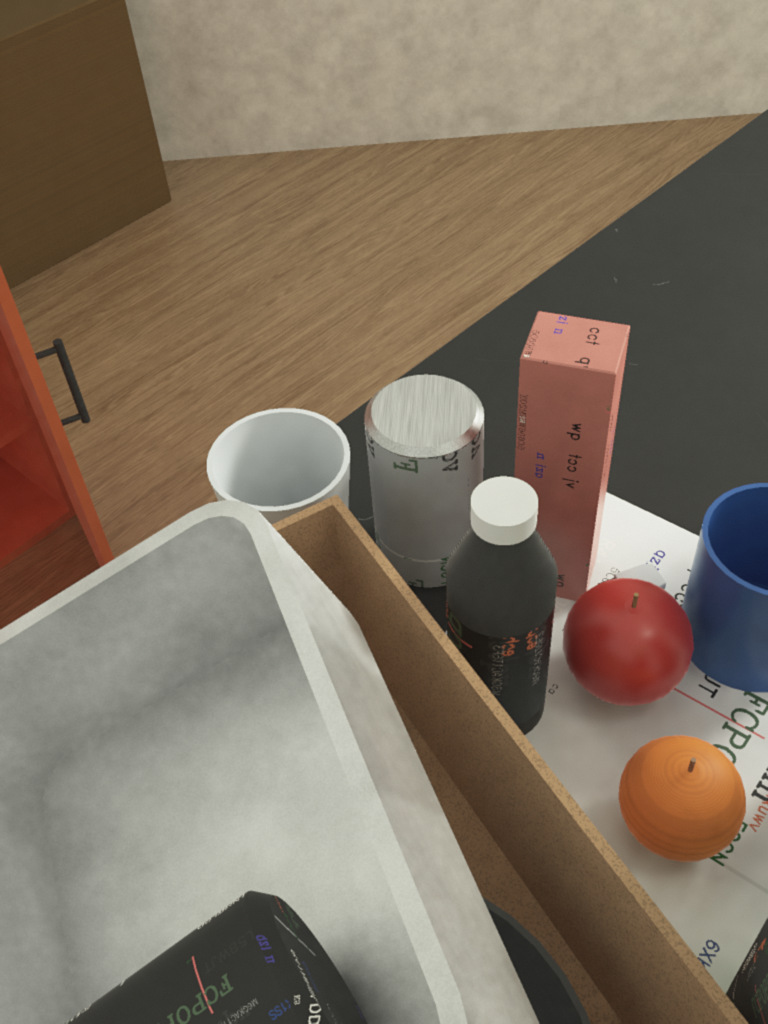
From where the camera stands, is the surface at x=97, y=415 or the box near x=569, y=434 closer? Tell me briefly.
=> The box near x=569, y=434, it seems.
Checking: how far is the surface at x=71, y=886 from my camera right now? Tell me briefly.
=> It's about 47.6cm away.
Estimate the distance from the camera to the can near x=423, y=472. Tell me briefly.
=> It's roughly 57.7cm from the lens.
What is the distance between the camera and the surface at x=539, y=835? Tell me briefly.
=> Close to 47.6cm.
